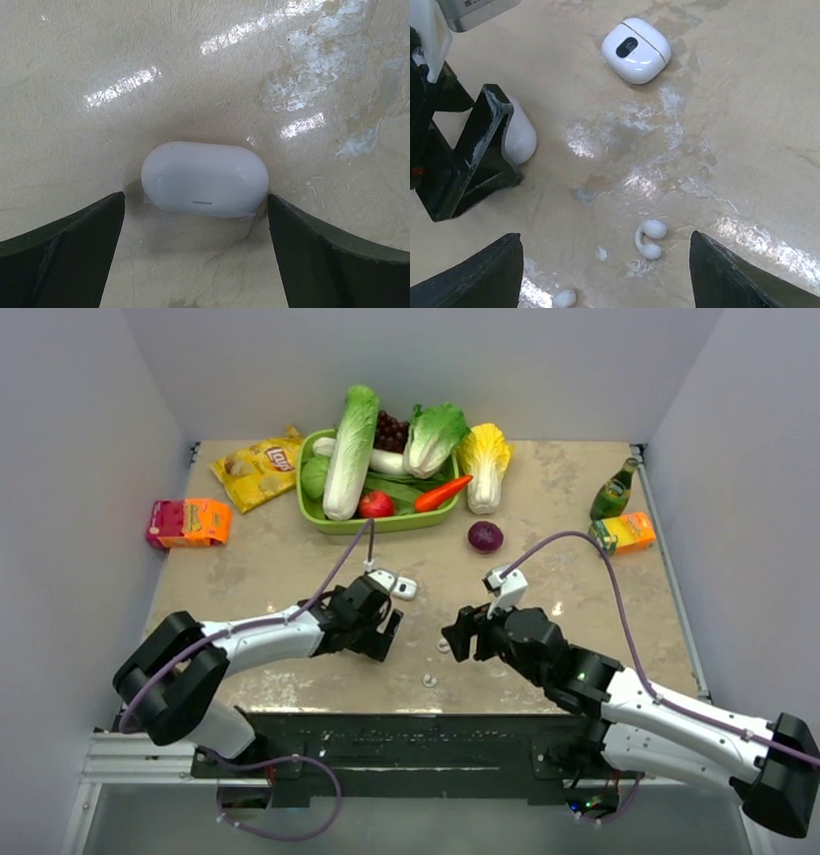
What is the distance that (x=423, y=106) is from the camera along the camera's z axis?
222mm

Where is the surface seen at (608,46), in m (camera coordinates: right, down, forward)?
(-0.005, -0.085, 0.325)

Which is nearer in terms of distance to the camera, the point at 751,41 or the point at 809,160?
the point at 809,160

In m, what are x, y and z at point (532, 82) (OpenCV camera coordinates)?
(-0.074, -0.063, 0.361)

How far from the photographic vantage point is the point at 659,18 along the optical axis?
1.140 ft

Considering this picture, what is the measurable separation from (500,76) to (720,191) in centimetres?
22.4

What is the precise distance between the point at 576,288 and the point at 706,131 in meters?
0.151

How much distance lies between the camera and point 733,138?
0.966 feet

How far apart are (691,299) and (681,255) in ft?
0.099

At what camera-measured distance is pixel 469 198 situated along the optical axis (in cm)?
27.9

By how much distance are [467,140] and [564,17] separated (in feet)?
0.614

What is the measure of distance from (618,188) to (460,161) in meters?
0.118

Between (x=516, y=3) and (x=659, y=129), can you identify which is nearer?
(x=516, y=3)

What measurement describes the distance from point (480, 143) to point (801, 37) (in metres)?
0.244

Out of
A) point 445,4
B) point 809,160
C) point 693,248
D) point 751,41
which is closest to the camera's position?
point 693,248

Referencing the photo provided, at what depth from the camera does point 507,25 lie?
39.2 cm

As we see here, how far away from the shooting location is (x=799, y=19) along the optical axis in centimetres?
31.3

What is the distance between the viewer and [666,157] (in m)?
0.303

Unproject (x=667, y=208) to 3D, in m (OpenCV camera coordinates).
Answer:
(0.038, 0.040, 0.289)

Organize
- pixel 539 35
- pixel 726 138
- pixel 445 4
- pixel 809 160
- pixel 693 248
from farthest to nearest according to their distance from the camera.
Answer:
pixel 539 35 > pixel 726 138 > pixel 809 160 > pixel 445 4 > pixel 693 248

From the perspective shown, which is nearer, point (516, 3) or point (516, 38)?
point (516, 3)

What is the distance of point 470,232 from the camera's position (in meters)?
0.326

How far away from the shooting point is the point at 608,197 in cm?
30.4
